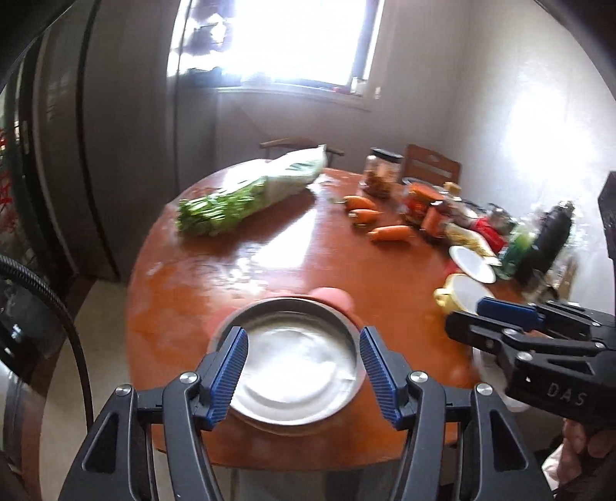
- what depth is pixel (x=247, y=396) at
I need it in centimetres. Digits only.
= 18.0
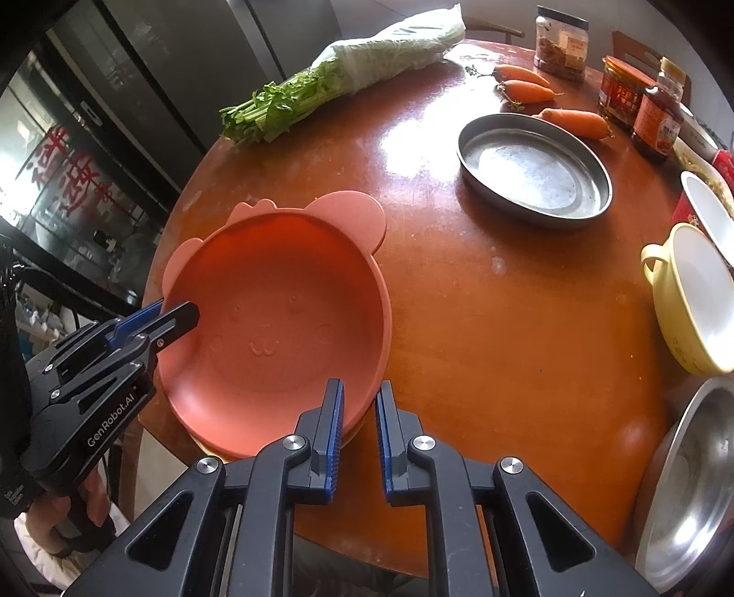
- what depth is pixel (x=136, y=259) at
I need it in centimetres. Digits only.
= 104.8
